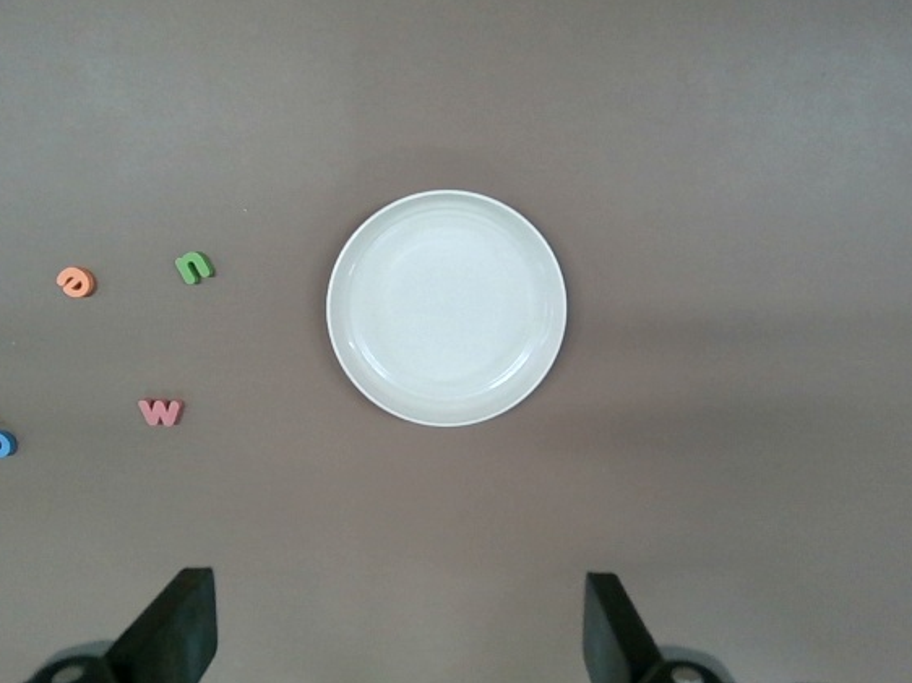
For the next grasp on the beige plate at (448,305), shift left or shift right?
right

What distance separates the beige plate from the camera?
approximately 53.6 cm

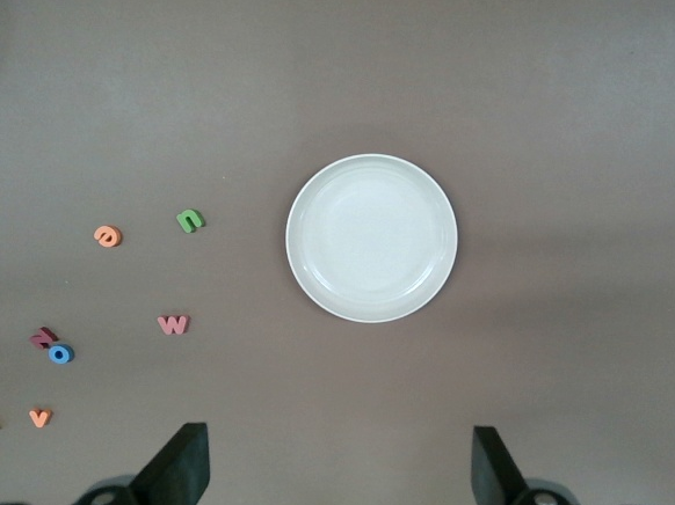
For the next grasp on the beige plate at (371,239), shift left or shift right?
right

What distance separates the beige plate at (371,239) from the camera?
approximately 53.7 cm

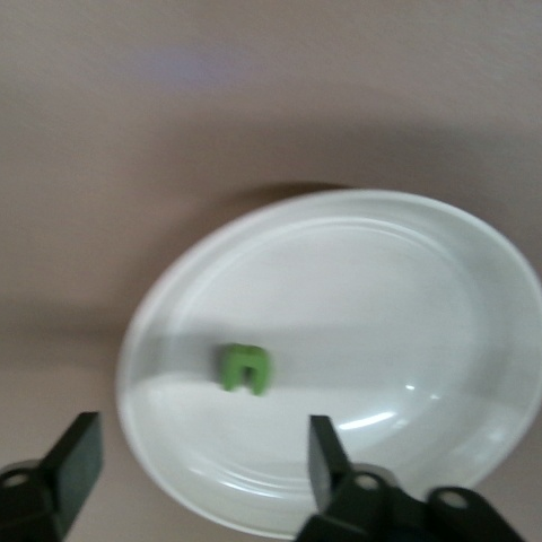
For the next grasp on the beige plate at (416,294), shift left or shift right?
right

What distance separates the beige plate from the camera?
approximately 20.1 cm

